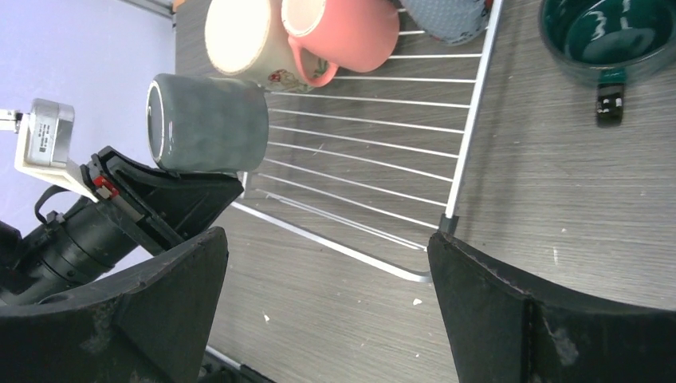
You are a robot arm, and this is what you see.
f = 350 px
Q1. Tell me whether the jaws would still fall short of the dark teal mug at (609, 37) once pushed 10 inches along their axis.
A1. No.

Q2. Give the horizontal offset in the image from the fingertips to the dark grey mug at (207, 112). Use inches.
A2. 4.1 inches to the left.

Q3. How far must the jaws travel forward to reach the level of the dark grey mug at (207, 112)? Use inches.
A3. 6.3 inches.

Q4. Which way should the end effector shift to line up with the dark teal mug at (609, 37), left or right?
A4. Right.

